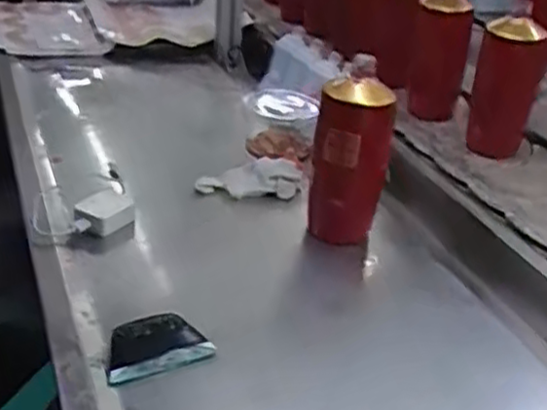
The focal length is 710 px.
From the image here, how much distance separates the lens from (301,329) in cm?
66.8

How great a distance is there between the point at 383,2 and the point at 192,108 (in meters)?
0.434

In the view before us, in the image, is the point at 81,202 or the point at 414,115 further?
the point at 414,115

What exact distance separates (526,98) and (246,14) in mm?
711

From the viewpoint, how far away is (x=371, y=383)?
63.2 centimetres

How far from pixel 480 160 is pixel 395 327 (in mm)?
407

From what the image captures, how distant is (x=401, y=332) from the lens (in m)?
0.665

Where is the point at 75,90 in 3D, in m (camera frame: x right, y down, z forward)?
(-0.344, -0.200, 1.252)

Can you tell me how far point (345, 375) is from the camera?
0.634 metres

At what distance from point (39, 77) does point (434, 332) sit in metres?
0.874

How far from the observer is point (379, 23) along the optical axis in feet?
4.185

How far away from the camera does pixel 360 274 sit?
2.743 ft

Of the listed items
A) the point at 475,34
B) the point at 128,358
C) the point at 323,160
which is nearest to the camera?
the point at 128,358

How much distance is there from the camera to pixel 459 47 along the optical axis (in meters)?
1.094

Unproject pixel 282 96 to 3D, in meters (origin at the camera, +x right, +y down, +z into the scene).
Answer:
(0.014, -0.160, 1.051)

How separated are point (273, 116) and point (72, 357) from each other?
527mm

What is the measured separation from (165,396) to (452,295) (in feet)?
0.952

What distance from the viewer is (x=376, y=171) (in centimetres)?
79.5

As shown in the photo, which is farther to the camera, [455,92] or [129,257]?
[455,92]

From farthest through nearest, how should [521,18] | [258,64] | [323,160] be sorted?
[258,64] → [521,18] → [323,160]

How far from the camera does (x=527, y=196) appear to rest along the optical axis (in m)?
0.900

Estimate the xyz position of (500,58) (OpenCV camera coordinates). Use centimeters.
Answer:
(31.5, -20.3, 97.2)

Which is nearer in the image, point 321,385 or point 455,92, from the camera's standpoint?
point 321,385
